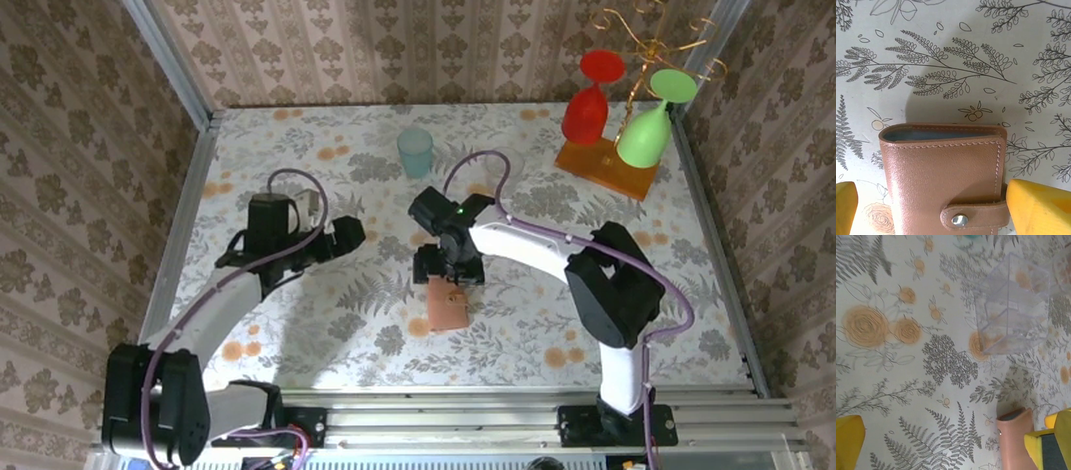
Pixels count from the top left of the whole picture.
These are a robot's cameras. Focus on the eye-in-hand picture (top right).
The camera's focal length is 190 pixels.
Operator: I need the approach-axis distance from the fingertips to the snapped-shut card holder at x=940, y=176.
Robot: 0.5 in
